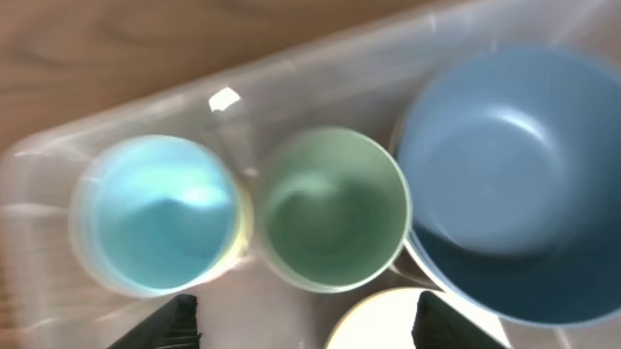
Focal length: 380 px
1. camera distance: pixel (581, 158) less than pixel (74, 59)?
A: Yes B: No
A: Yes
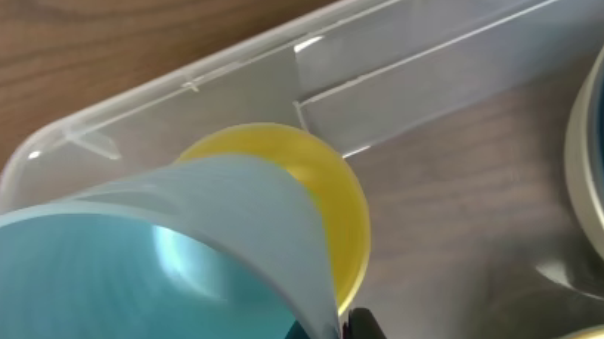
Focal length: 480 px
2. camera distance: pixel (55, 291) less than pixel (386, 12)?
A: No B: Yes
B: Yes
